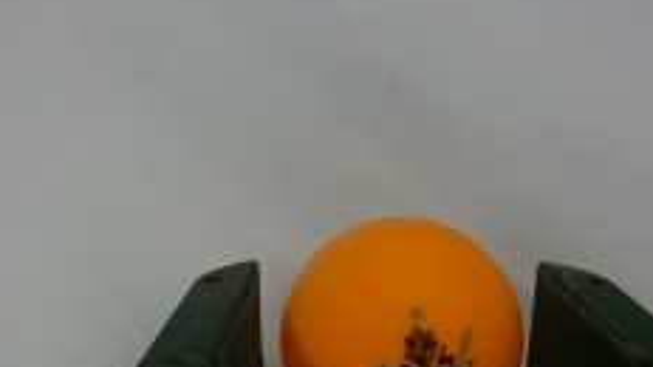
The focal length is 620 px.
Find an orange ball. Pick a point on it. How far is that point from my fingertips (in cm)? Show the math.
Where the fingertips would meet: at (395, 308), depth ~ 11.2 cm
Orange ball: at (402, 317), depth ~ 7.3 cm
Forward = object depth - fingertip depth = 7.3 - 11.2 = -3.9 cm
Right of the fingertips ~ -0.2 cm
Down from the fingertips ~ -0.1 cm
Distance = sqrt(forward**2 + right**2 + down**2) = sqrt((-3.9)**2 + (-0.2)**2 + (-0.1)**2) = 3.9 cm
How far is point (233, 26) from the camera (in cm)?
14.5
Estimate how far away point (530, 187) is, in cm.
13.4
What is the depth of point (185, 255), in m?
0.13
